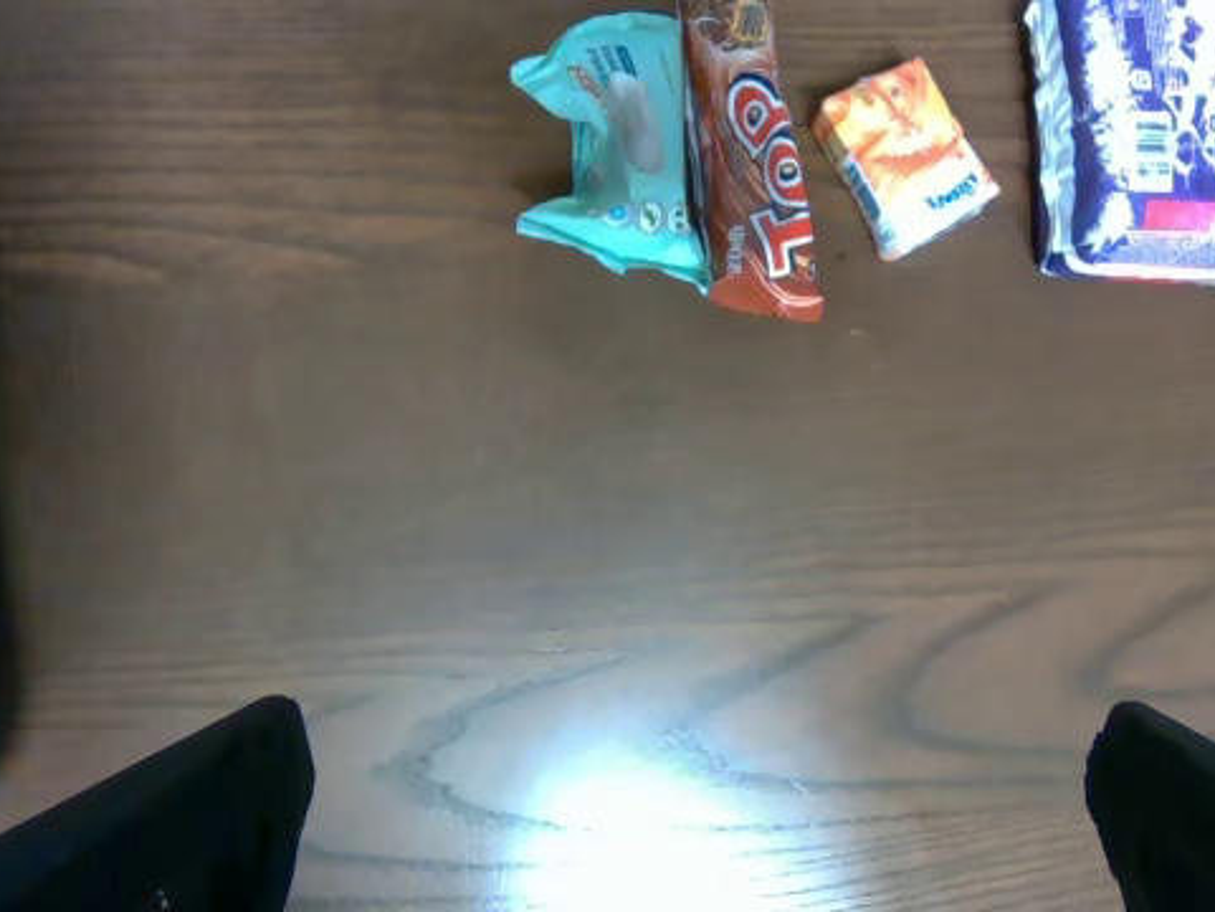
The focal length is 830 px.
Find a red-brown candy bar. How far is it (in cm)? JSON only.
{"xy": [750, 165], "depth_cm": 33.7}
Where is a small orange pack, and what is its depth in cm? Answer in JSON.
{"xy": [907, 155], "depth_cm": 34.6}
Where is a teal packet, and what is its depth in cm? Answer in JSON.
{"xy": [608, 148], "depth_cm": 32.8}
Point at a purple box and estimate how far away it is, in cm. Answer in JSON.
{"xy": [1190, 127], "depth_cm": 33.2}
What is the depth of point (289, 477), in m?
0.34
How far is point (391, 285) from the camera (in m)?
0.35
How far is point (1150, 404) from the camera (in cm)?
38.7
